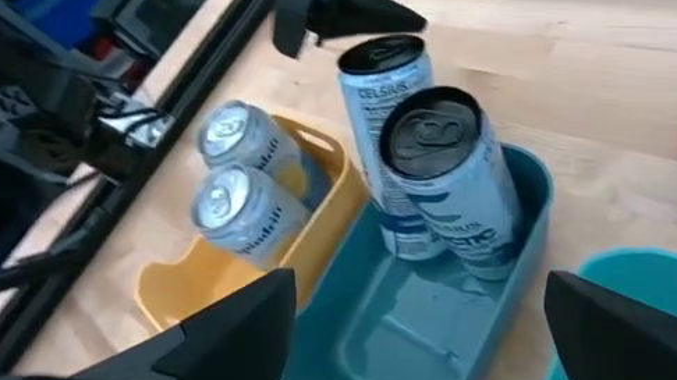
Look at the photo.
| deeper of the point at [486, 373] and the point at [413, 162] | the point at [486, 373] |
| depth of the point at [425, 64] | 26.1 centimeters |
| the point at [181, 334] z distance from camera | 7.1 centimeters |
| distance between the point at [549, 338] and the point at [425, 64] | 19.8 centimeters |
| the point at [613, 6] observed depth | 38.4 centimeters |
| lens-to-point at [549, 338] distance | 28.8 centimeters |
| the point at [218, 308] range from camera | 8.2 centimeters |
